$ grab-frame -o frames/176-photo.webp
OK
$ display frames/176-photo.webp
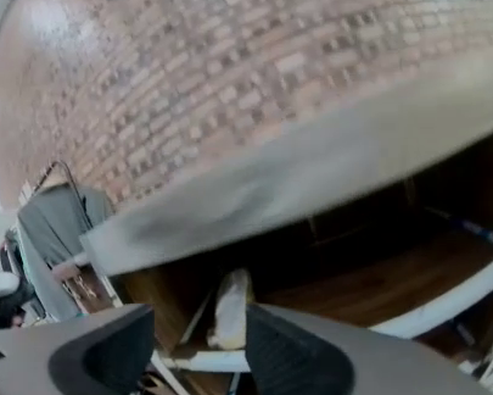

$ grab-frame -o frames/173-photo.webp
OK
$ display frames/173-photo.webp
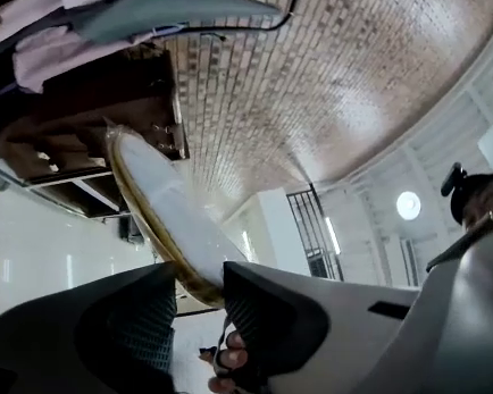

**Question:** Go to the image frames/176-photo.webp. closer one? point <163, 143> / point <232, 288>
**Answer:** Point <232, 288>

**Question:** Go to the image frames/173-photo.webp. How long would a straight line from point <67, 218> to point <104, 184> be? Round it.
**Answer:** Roughly 65 centimetres

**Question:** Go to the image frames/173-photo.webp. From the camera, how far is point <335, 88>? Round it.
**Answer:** Roughly 125 centimetres

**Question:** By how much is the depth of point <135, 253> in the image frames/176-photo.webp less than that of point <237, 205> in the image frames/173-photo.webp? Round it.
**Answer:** 396 centimetres

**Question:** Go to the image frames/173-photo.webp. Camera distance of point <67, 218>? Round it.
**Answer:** Roughly 98 centimetres

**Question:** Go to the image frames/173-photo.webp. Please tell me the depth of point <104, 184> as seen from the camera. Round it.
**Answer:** Roughly 90 centimetres

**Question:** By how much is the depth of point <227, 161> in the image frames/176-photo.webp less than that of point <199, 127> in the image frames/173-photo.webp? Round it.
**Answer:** 107 centimetres

